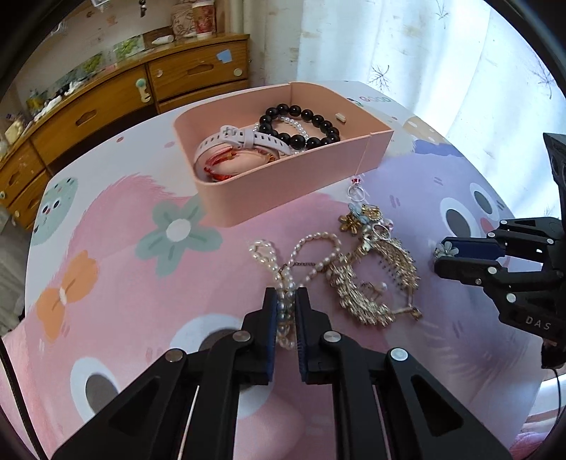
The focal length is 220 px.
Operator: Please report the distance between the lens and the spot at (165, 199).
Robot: 17.2 centimeters.
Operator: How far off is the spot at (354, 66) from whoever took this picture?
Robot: 36.3 centimeters.
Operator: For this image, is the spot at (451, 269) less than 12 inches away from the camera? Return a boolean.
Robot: True
